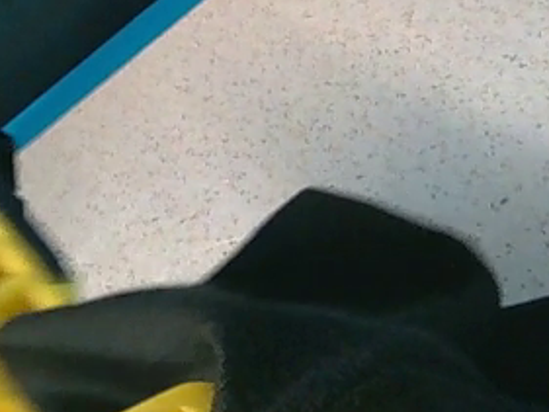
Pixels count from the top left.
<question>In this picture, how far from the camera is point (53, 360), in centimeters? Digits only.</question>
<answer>12.9</answer>
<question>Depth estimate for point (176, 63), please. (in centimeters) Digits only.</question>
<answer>66.8</answer>
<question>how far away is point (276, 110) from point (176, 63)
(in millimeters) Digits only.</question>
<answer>143</answer>
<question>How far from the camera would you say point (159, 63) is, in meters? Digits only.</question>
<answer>0.682</answer>
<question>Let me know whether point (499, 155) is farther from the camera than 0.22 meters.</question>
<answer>yes</answer>
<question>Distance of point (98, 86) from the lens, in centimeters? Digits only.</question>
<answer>70.9</answer>
